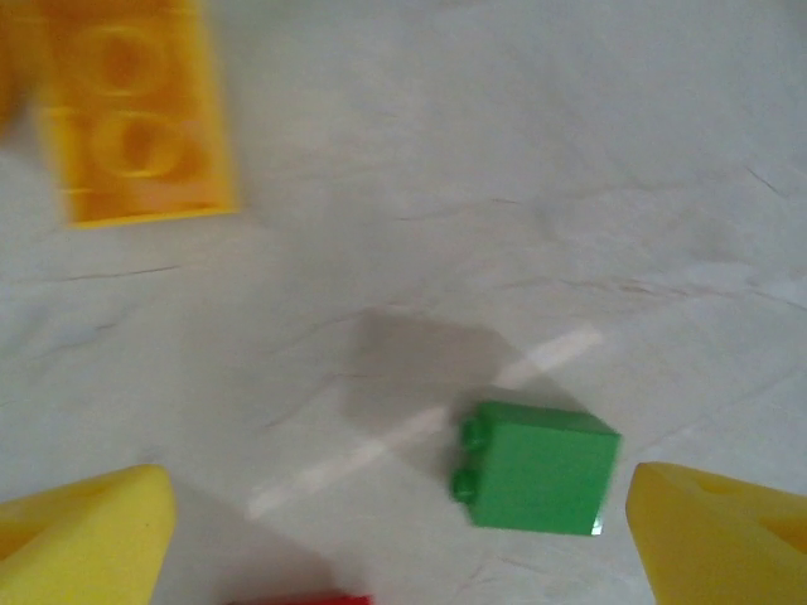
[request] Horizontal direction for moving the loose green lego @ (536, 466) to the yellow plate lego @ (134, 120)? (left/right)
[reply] left
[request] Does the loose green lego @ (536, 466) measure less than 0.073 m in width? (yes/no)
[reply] yes
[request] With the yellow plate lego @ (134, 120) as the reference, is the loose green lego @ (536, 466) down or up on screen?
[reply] down
